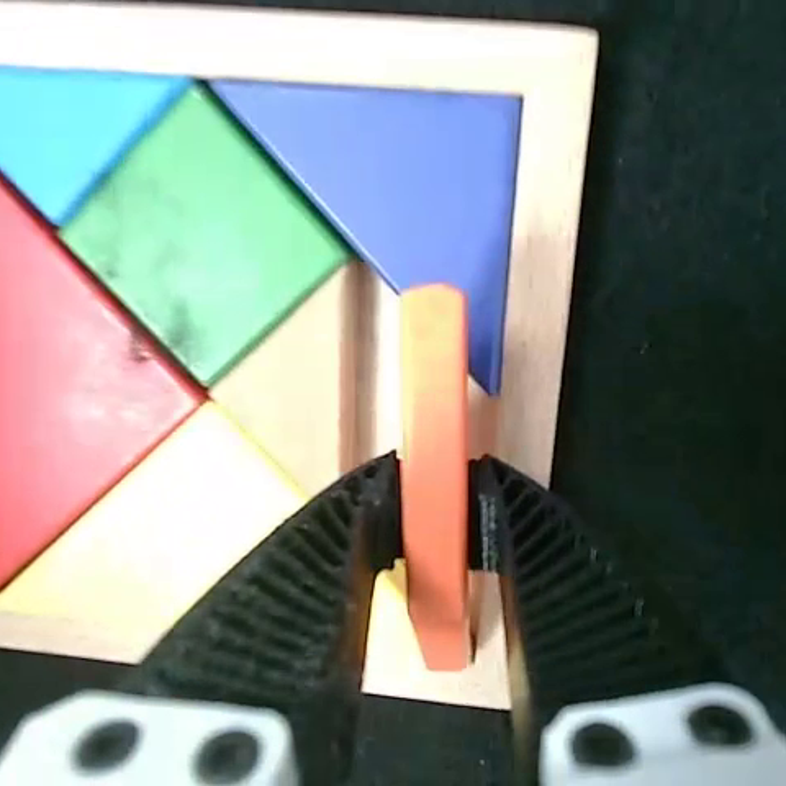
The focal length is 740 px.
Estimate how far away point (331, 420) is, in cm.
13.6
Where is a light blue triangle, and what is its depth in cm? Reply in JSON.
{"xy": [53, 130], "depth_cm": 12.5}
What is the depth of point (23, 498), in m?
0.15
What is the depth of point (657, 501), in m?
0.14
